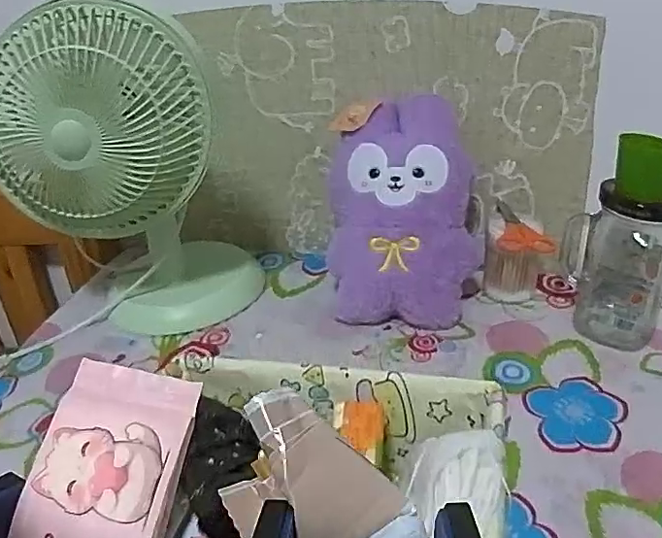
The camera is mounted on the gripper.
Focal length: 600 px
Q1. is the surface at <29, 185> nearer to camera compared to the surface at <525, 278>
Return a boolean.
A1. True

Q2. If you measured straight from the surface at <543, 213> to the surface at <525, 278> with a ruler, what would you get? I need it in m. A rough figure will do. Use a full sentence.
A2. As the crow flies, the surface at <543, 213> to the surface at <525, 278> is 0.09 m.

Q3. how far is the surface at <131, 8> from the surface at <558, 45> in real life
I need it in m. A rough figure will do. Use a full sentence.
A3. The real-world distance between the surface at <558, 45> and the surface at <131, 8> is approximately 0.38 m.

Q4. Is the separation between the surface at <654, 408> and the camera under 1 m? Return a boolean.
A4. True

Q5. The surface at <564, 82> — depth? I need it in m. A rough figure will do. Use a full sentence.
A5. From where the picture was taken, the surface at <564, 82> is about 0.54 m away.

